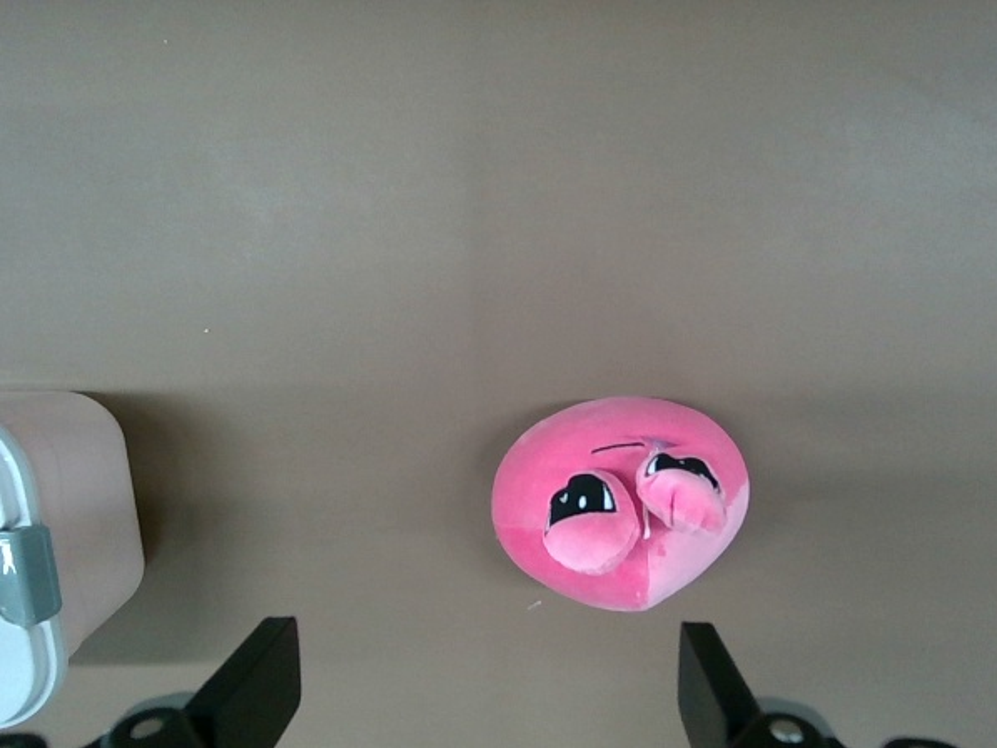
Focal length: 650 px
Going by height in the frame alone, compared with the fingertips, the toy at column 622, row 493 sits higher.
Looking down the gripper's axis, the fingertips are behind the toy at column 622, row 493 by 20.8 cm.
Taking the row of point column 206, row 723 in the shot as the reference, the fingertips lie above it.
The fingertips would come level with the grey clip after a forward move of 24.7 cm.
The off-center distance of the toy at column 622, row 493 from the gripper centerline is 6.1 cm right.
